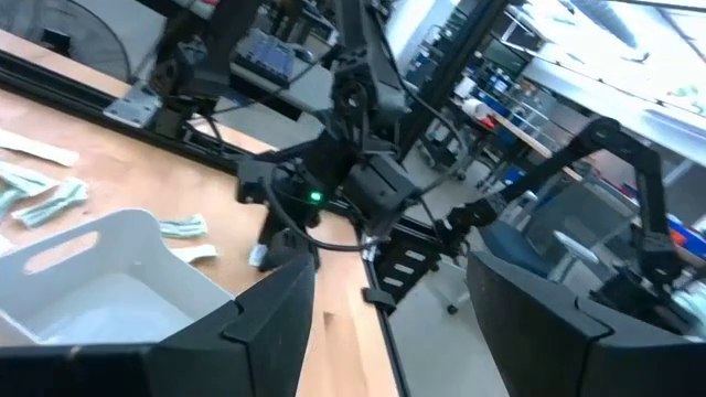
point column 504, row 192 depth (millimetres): 732
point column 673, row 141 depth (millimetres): 4497
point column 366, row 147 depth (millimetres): 363
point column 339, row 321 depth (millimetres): 468
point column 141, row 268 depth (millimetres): 356
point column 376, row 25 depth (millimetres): 376
